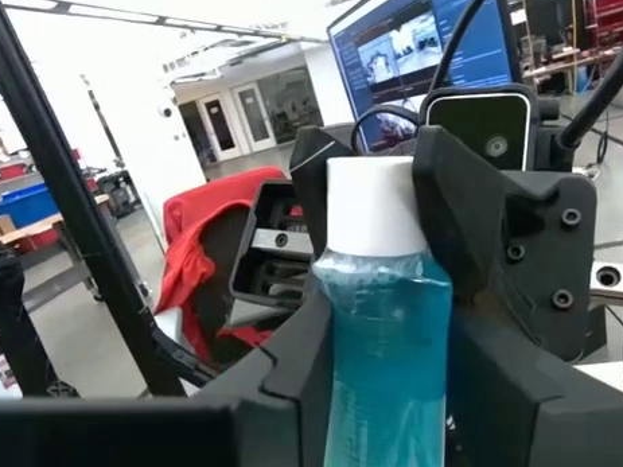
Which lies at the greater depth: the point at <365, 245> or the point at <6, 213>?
The point at <6, 213>
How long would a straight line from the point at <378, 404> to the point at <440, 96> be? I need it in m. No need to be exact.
0.14 m
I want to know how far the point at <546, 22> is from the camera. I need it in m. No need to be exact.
5.21 m
